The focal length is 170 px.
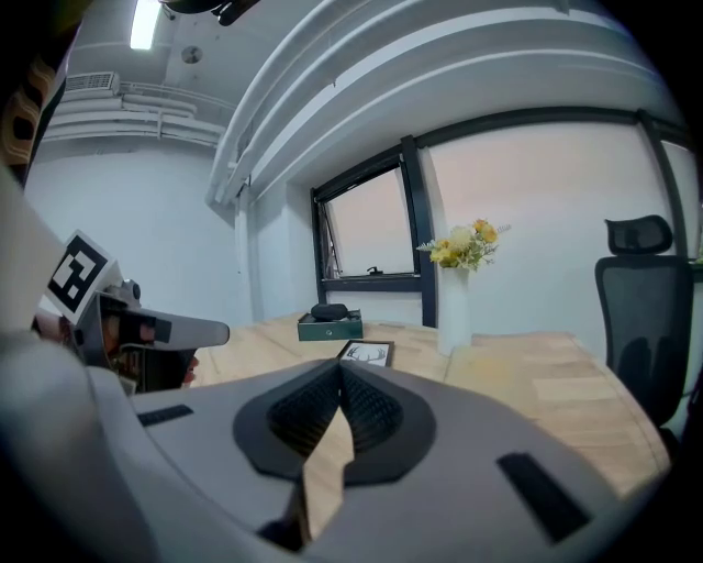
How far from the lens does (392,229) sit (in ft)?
3.678

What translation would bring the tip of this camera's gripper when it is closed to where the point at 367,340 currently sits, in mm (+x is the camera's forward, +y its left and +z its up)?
(451, -87, -154)

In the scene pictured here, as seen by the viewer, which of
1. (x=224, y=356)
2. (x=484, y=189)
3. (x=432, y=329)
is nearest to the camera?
(x=224, y=356)

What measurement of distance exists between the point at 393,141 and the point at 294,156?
788 millimetres

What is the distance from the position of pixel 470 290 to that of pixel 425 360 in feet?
1.992

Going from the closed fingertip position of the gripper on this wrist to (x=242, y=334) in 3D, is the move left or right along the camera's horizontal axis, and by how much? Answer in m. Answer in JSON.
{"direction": "left", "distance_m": 0.474}

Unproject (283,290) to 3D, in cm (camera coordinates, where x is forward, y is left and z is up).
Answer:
(135.6, 51.2, -8.3)

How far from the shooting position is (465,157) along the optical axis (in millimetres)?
684

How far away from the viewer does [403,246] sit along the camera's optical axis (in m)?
1.095

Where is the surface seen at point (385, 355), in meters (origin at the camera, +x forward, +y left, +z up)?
(0.417, -0.109, -0.201)

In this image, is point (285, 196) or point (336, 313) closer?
point (336, 313)

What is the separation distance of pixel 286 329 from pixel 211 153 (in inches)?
97.61

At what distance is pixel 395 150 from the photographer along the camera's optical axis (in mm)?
881

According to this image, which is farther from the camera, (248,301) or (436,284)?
(248,301)

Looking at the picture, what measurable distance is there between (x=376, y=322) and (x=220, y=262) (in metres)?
1.913

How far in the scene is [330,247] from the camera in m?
1.504

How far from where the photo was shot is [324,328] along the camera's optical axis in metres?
0.582

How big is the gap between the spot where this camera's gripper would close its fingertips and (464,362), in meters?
0.322

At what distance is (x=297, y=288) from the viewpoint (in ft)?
4.248

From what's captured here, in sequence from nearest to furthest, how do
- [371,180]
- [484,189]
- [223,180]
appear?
[484,189], [371,180], [223,180]

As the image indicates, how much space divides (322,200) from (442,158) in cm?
97.6

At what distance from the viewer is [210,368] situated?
0.381 meters

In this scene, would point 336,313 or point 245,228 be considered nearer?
point 336,313

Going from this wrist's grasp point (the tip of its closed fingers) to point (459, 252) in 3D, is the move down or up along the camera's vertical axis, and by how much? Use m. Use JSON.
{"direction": "up", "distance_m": 0.119}

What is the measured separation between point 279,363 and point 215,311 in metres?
1.780

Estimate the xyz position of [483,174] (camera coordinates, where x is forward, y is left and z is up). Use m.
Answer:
(0.640, -0.744, 0.570)

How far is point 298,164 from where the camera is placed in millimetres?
1106
